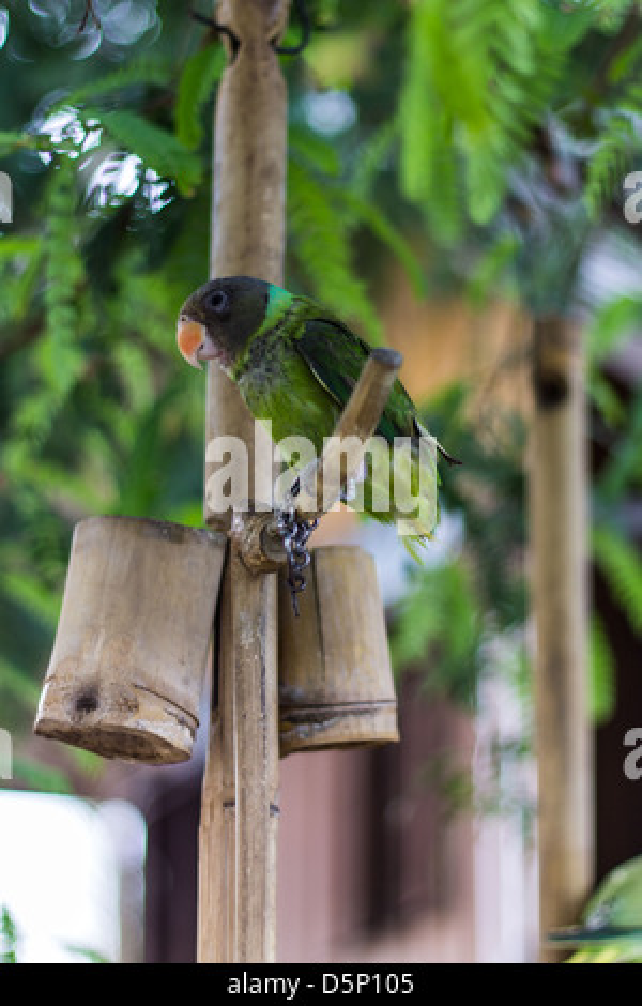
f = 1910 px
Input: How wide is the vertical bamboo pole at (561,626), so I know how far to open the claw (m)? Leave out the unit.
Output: 0.04
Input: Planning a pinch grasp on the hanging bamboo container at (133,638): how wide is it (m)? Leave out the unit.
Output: 0.09
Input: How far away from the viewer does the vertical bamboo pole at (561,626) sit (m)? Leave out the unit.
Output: 1.67
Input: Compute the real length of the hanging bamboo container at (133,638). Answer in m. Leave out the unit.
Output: 0.14
